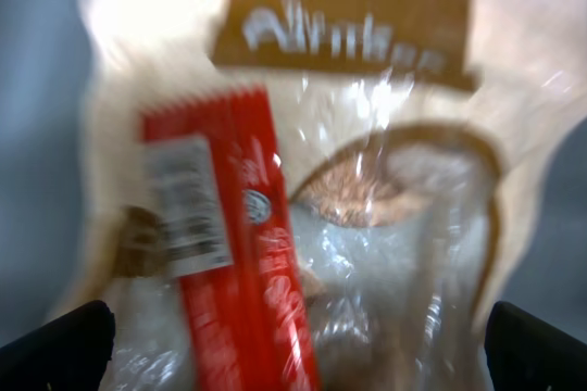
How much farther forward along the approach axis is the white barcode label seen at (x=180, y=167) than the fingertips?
approximately 0.9 cm
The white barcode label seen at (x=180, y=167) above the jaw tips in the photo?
yes
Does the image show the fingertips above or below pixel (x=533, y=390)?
above
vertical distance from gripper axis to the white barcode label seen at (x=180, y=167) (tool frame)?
up by 4.1 cm
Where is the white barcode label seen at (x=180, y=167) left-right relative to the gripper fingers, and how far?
left by 2.7 cm
